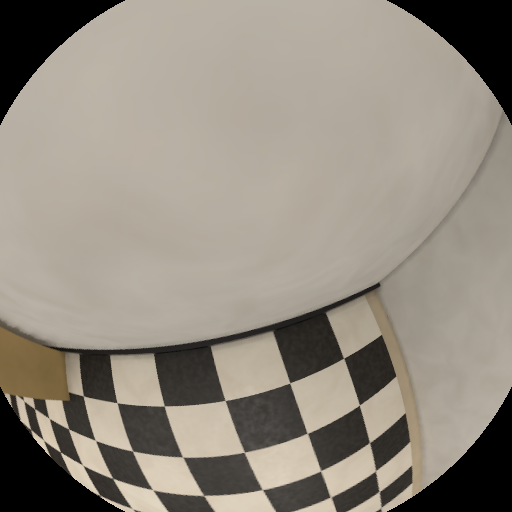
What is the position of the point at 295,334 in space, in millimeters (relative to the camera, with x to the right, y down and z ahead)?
(317, 630, 1268)

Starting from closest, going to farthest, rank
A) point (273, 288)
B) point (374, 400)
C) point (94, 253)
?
point (94, 253), point (273, 288), point (374, 400)

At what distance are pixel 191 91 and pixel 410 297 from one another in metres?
1.82

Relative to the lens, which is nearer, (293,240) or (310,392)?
(293,240)

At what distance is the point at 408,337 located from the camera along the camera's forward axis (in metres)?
1.07

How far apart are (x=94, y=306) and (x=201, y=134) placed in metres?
0.58

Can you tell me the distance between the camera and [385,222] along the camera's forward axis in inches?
17.49

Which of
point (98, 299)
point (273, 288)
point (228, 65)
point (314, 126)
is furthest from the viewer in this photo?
point (273, 288)

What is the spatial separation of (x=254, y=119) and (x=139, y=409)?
178.6 cm

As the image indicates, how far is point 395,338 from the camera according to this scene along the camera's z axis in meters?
1.22

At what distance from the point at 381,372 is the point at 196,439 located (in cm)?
165.4

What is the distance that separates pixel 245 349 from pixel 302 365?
0.47 metres

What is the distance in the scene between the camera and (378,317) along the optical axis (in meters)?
1.36

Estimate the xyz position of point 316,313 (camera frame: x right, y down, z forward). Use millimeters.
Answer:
(488, 463, 1287)

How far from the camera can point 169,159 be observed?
0.16m

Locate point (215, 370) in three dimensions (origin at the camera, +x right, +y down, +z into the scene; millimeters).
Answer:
(-302, 853, 1073)

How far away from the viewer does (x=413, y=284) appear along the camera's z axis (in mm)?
1045

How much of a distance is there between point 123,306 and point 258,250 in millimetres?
452

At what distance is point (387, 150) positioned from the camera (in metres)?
0.22

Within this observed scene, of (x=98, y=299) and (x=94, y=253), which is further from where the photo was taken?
(x=98, y=299)

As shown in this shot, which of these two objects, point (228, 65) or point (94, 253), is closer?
point (228, 65)

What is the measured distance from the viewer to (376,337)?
123.2 cm

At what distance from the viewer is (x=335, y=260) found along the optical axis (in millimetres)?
559
